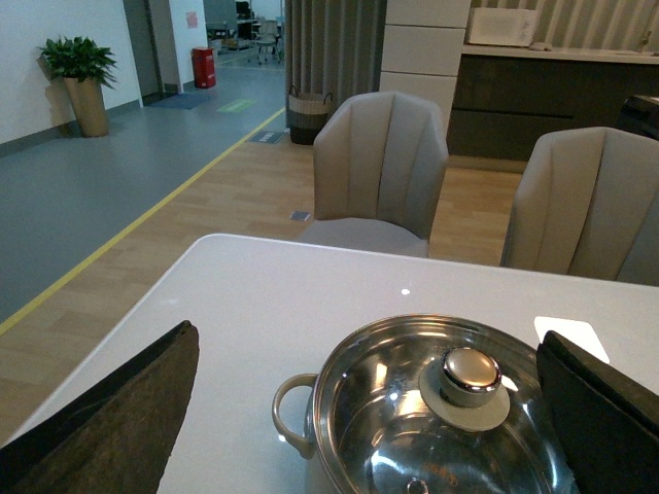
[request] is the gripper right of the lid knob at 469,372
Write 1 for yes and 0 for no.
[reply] 0
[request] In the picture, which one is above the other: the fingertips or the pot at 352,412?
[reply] The fingertips appear above the pot at 352,412 in the picture.
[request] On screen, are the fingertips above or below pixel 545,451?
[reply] In the camera image, the fingertips are above pixel 545,451.
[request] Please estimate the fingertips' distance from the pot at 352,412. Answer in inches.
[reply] That's about 12.2 inches.
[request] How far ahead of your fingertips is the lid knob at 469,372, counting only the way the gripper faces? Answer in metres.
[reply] Roughly 0.141 metres ahead of the tips.
